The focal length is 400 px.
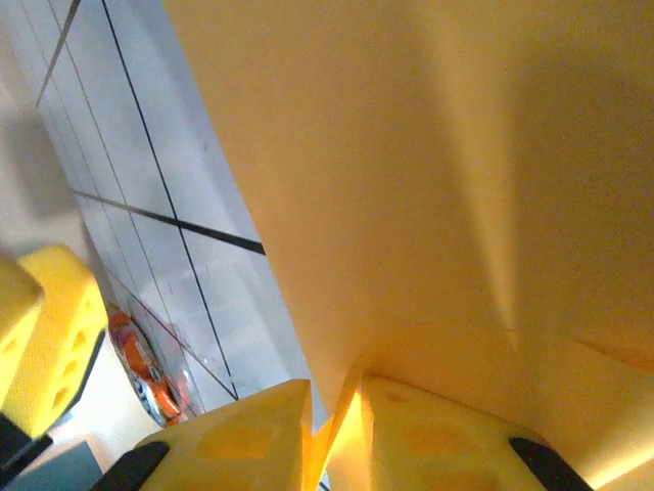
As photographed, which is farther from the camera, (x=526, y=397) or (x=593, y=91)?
(x=526, y=397)

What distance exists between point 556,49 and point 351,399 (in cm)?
7.5

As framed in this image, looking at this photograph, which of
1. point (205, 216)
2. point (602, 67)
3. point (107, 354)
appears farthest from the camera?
point (107, 354)

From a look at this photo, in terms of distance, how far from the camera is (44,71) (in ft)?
1.059

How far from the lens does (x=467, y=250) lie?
0.196 feet

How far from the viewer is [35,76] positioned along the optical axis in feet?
1.239

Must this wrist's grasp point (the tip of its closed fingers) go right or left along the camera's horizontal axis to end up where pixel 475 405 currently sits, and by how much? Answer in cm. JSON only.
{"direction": "right", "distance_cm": 2.5}

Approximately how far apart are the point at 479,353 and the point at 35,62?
43.4 cm

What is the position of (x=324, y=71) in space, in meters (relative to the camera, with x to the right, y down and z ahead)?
(0.000, -0.031, 0.070)

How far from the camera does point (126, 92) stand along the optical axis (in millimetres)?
170

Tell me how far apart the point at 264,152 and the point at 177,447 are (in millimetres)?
62

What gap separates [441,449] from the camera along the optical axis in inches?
2.63

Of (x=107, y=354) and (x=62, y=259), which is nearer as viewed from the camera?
(x=62, y=259)

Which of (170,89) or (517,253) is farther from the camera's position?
(170,89)

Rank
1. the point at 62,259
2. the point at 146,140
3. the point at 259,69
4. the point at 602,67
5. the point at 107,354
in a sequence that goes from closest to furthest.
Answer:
1. the point at 602,67
2. the point at 259,69
3. the point at 62,259
4. the point at 146,140
5. the point at 107,354

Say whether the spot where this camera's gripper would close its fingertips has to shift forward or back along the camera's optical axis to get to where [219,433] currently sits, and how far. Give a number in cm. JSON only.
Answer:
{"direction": "back", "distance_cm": 2.3}

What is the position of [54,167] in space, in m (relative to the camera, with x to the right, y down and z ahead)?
(-0.366, -0.111, 0.538)

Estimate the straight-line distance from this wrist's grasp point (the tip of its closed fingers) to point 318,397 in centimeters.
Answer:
3.9

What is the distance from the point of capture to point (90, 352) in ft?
0.482

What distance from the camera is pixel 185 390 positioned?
35.8 cm

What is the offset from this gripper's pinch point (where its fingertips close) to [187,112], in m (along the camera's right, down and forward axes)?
(-0.046, -0.078, 0.033)

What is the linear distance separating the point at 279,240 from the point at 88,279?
2.73 inches

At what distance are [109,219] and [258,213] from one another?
0.922ft

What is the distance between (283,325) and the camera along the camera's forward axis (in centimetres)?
12.9

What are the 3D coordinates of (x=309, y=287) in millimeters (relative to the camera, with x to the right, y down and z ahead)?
(-4, 9, 101)

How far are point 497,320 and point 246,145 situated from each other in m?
0.069

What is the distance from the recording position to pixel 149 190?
198 millimetres
